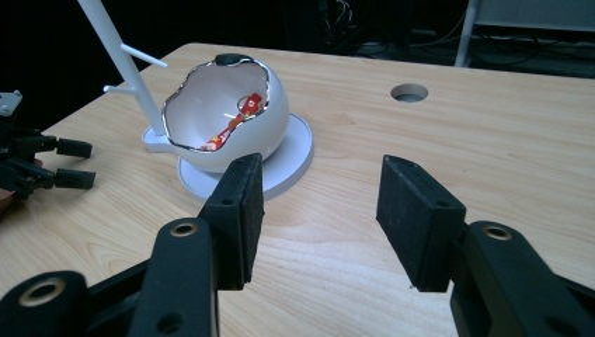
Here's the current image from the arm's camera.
From the viewpoint of this photo, the point at (x=435, y=77) is 438 millimetres away.
Along the camera's viewing axis, the point at (x=552, y=89) is 376 millimetres out.
In this photo, of the point at (x=125, y=24) and the point at (x=483, y=254), the more distant one is the point at (x=125, y=24).
The depth of the point at (x=250, y=52) exceeds that of the point at (x=131, y=72) by 251 millimetres.
